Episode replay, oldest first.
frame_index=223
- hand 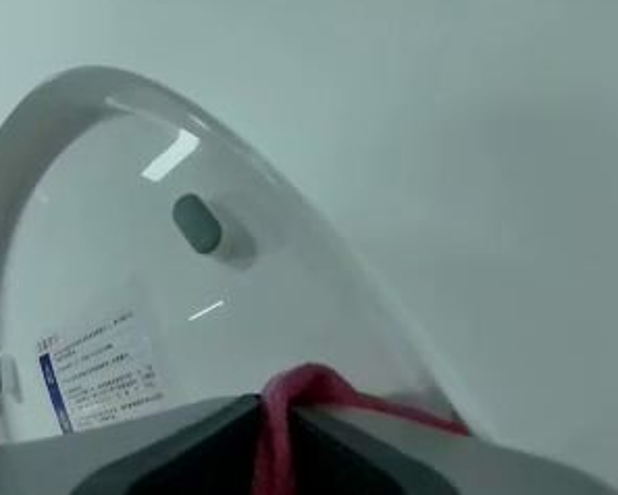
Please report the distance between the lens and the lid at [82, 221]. ~19.3 centimeters.
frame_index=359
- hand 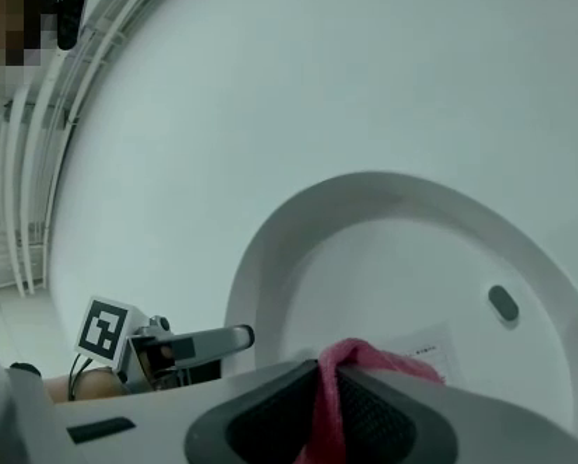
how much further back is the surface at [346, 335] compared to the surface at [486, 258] ~6.0 centimeters.
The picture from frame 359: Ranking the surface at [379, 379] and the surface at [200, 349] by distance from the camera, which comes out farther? The surface at [200, 349].
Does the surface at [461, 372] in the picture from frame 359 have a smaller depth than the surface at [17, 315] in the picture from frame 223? Yes.
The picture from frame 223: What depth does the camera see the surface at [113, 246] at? ~18.3 centimeters.
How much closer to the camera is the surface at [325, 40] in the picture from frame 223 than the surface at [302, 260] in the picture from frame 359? 8.8 centimeters.
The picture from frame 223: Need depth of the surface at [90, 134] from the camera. ~19.7 centimeters.
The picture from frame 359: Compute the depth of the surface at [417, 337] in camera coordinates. ~18.0 centimeters.
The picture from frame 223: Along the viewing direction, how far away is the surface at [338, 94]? ~17.1 centimeters.
